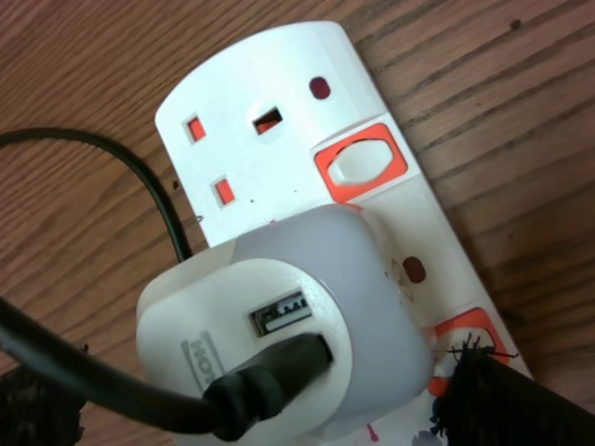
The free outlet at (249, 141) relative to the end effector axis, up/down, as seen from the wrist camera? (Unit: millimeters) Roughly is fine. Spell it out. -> Forty-three millimetres up
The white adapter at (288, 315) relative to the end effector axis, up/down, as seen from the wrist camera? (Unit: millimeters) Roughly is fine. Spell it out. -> Twenty-one millimetres up
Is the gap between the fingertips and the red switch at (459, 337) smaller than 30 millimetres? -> No
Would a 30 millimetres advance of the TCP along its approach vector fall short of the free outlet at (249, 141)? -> Yes
